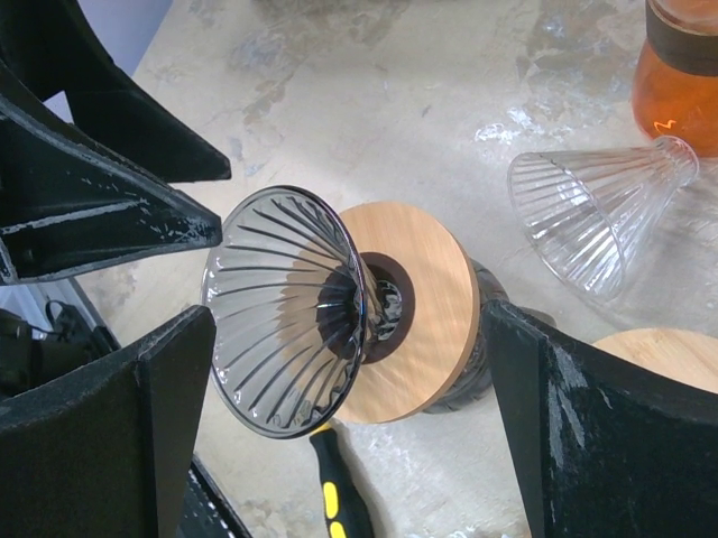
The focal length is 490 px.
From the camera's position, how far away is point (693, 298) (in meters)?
0.28

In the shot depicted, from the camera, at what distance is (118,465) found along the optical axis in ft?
0.32

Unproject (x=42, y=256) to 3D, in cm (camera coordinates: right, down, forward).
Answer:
(-12.6, -0.5, 18.9)

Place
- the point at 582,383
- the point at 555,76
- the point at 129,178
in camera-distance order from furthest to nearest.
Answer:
the point at 555,76 → the point at 129,178 → the point at 582,383

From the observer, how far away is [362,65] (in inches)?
17.69

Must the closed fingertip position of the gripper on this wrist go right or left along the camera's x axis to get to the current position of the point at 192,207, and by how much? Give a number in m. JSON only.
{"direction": "left", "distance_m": 0.062}

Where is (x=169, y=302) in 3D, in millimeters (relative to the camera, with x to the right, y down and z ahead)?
(-202, 35, 513)

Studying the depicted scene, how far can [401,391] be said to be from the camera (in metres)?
0.24

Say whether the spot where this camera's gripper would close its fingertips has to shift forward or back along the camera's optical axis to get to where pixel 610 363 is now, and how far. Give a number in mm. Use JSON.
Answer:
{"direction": "back", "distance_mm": 48}

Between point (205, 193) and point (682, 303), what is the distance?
440mm

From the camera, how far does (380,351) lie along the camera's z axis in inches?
9.83

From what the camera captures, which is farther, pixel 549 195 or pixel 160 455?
pixel 549 195

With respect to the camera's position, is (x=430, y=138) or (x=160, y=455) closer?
(x=160, y=455)

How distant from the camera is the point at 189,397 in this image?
0.14 meters

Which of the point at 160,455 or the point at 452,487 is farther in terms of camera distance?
the point at 452,487

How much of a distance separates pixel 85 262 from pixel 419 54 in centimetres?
33.1

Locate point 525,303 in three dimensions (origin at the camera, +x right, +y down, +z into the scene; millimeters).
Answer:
(109, 23, 323)

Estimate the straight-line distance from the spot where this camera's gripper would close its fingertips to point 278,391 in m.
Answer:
0.10

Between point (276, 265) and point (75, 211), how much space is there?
0.327 feet

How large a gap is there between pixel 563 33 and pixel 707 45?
0.16 meters

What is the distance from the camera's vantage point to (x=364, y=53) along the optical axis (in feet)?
1.48

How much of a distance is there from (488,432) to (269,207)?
20.1 cm

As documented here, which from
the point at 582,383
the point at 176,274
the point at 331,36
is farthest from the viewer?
the point at 176,274

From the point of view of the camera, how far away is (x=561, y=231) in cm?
32.1

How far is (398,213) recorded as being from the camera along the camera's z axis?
0.26 m

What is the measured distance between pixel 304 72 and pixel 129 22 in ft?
1.09

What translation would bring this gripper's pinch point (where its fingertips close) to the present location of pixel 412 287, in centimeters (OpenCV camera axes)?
(3.3, -1.9, 10.2)
